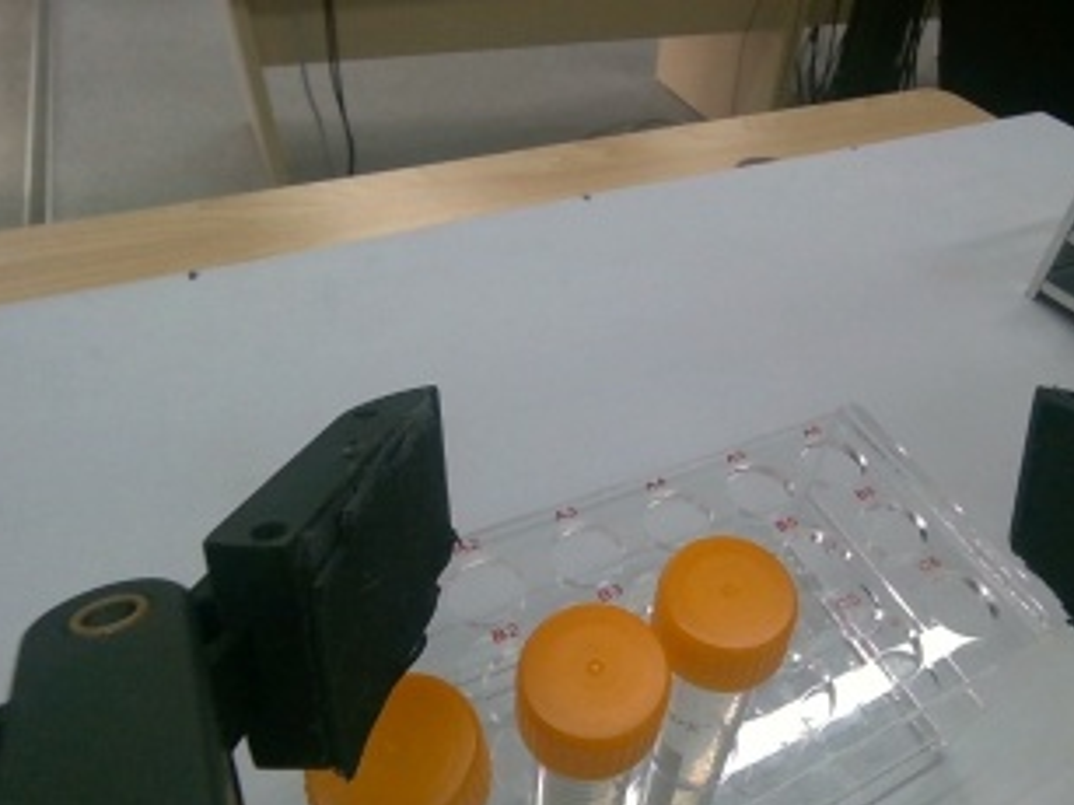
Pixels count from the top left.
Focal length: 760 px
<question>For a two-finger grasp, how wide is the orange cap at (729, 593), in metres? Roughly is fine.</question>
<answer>0.02 m</answer>
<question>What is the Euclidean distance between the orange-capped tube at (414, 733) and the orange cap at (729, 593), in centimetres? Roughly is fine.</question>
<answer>5 cm</answer>
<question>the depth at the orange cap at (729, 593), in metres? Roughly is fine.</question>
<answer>0.11 m</answer>
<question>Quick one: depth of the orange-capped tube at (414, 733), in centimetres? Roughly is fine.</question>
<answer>8 cm</answer>
